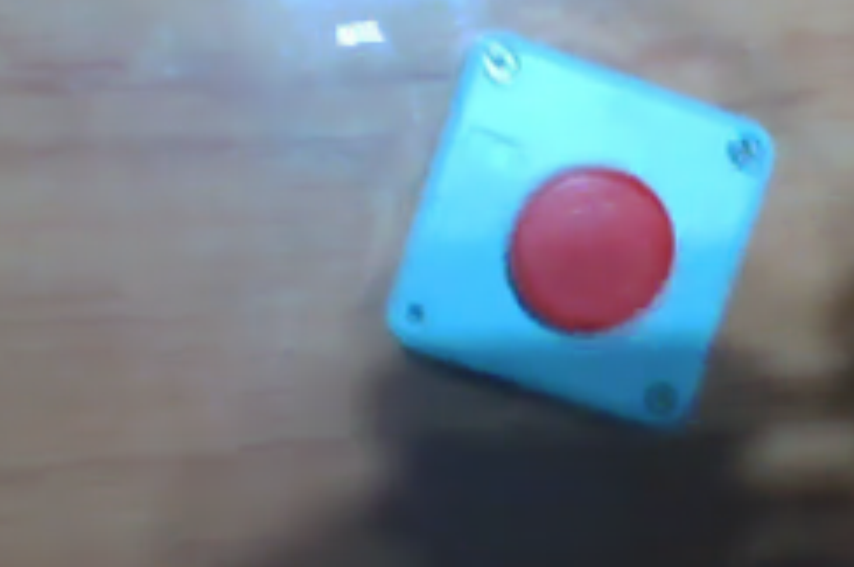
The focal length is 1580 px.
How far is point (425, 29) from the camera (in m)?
0.410
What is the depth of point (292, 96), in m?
0.408
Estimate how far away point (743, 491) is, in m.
0.434
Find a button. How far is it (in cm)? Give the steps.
Pixel: (589, 239)
Edges: (591, 169), (591, 334)
Apparent size = 334 - 169 = 165 px
Actual size ≈ 3.5 cm
Depth = focal length * actual size / apparent size = 1580 * 3.5 / 165 = 33.5 cm
